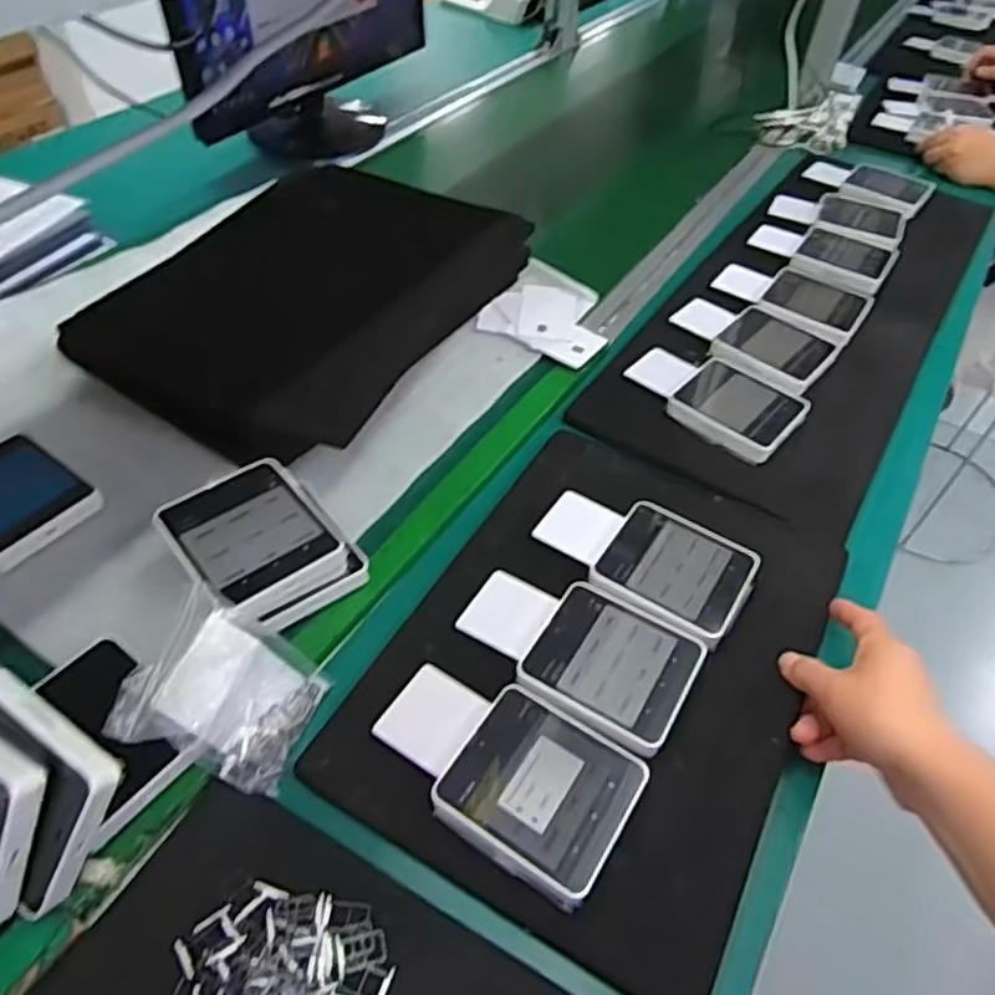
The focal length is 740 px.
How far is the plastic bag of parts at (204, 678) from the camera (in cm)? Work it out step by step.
Endpoints: (123, 680), (288, 760)
Actual size ≈ 10.2 cm
Size in pixels = √((288 − 123)² + (760 − 680)²) = 183 px
Depth = focal length × actual size ÷ size in pixels = 740 × 10.2 ÷ 183 = 41.2 cm
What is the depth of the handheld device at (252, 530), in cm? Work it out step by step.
Endpoints: (191, 577), (316, 504)
Actual size ≈ 9.2 cm
Size in pixels = √((316 − 191)² + (577 − 504)²) = 145 px
Depth = focal length × actual size ÷ size in pixels = 740 × 9.2 ÷ 145 = 47.0 cm
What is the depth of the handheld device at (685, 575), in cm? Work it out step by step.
Endpoints: (616, 534), (742, 606)
Actual size ≈ 10.3 cm
Size in pixels = √((742 − 616)² + (606 − 534)²) = 145 px
Depth = focal length × actual size ÷ size in pixels = 740 × 10.3 ÷ 145 = 52.6 cm
